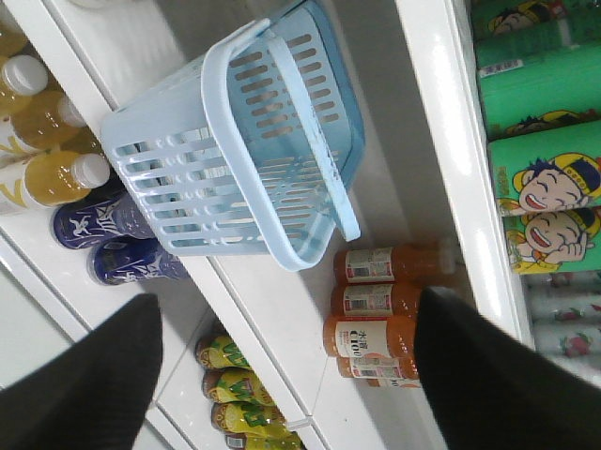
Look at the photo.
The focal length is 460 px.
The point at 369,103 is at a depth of 73 cm.
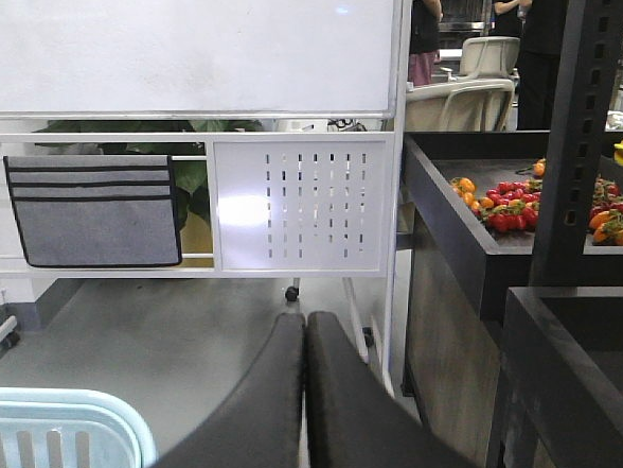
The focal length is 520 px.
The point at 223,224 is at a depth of 133 cm.
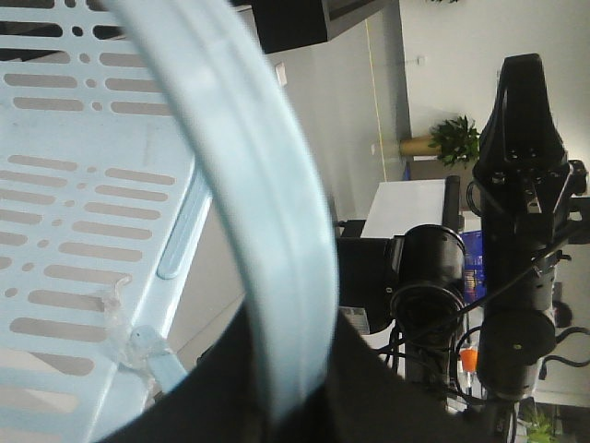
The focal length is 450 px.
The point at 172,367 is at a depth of 21 cm.
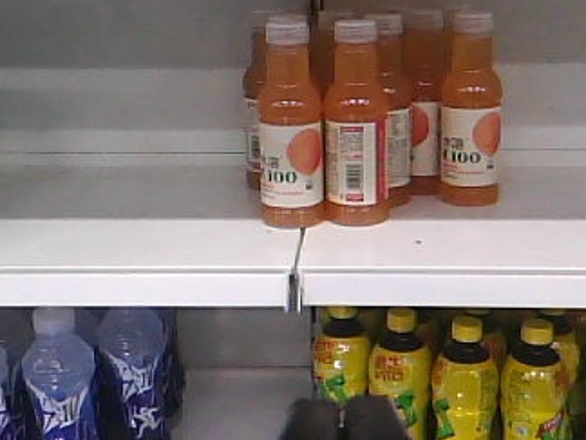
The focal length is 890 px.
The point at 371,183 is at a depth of 87 cm.
